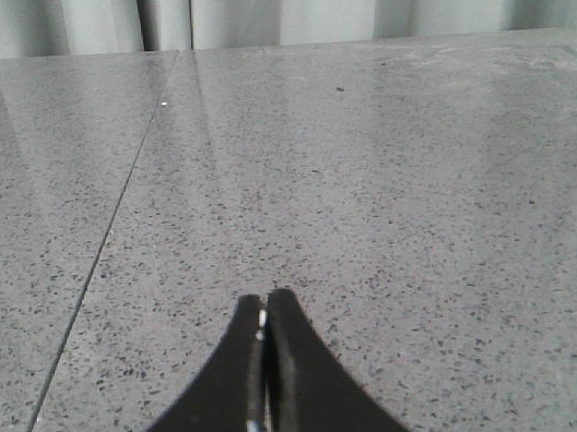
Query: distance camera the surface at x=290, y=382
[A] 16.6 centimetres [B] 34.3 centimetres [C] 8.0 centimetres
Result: C
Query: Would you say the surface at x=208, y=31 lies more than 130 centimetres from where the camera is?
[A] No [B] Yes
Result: A
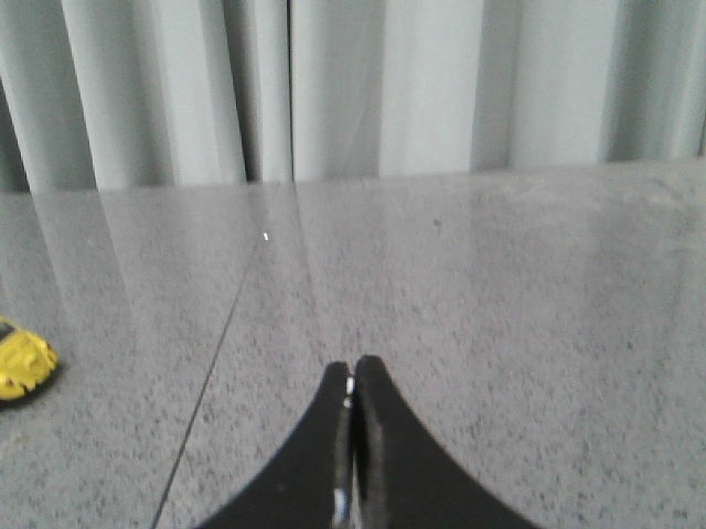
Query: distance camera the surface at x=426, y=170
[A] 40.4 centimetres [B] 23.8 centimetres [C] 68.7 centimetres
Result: C
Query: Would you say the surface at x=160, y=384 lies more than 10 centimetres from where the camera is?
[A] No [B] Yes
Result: B
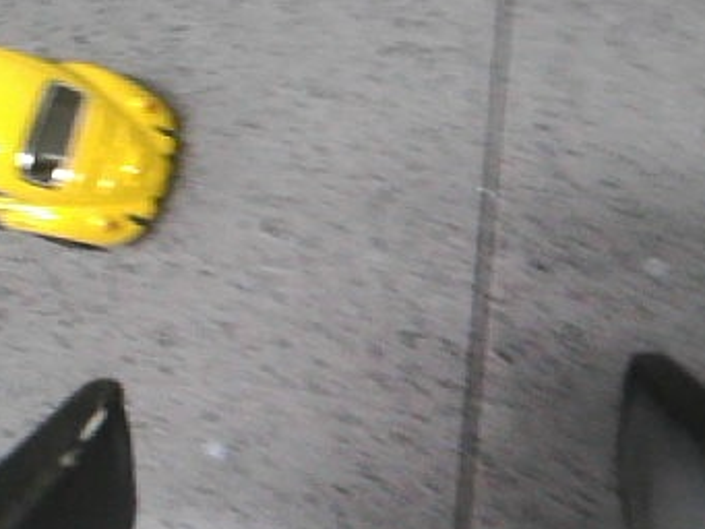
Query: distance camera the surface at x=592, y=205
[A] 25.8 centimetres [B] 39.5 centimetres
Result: A
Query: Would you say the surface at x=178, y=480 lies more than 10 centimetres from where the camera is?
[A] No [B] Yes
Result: B
